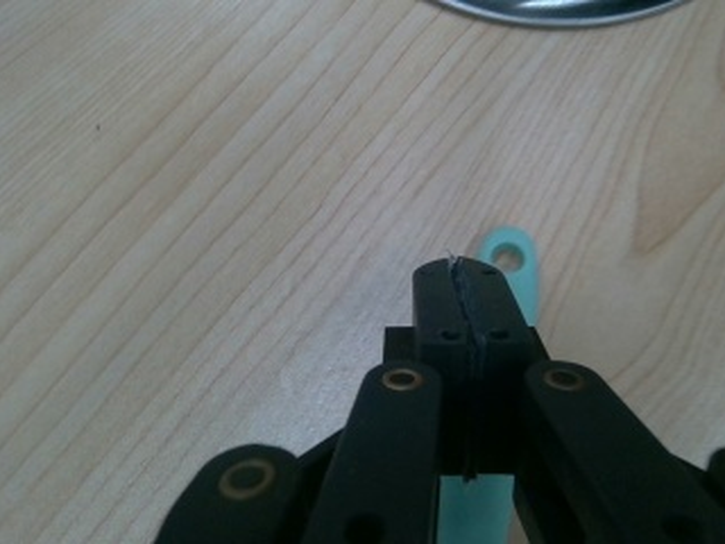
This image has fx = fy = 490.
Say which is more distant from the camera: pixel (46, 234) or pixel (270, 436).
pixel (46, 234)
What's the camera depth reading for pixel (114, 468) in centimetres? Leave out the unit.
11.8
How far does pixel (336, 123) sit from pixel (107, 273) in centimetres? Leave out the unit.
7.3
